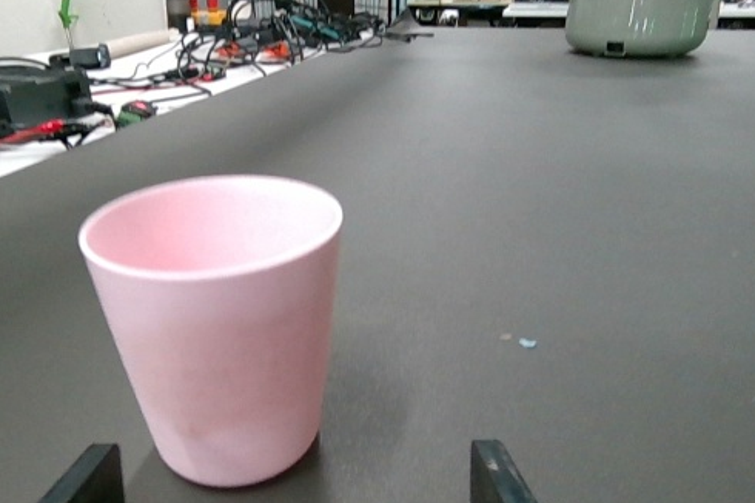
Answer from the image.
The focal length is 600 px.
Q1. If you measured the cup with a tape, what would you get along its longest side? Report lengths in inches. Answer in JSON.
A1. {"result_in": 3.9}

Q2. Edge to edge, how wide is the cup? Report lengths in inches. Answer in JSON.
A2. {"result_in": 2.6}

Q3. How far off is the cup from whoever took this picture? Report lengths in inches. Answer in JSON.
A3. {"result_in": 6.0}

